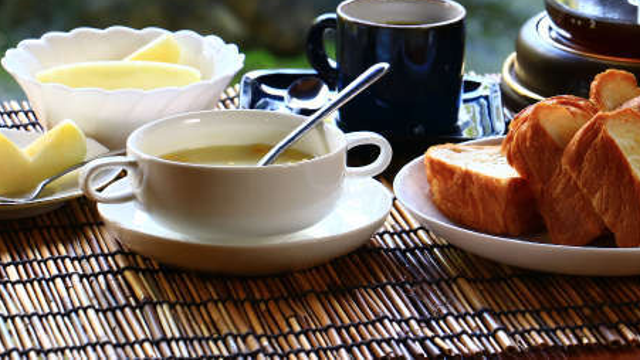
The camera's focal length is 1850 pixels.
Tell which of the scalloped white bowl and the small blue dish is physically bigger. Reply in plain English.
The small blue dish is the larger one.
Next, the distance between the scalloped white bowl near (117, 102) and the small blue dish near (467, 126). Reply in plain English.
Close to 20.4 centimeters.
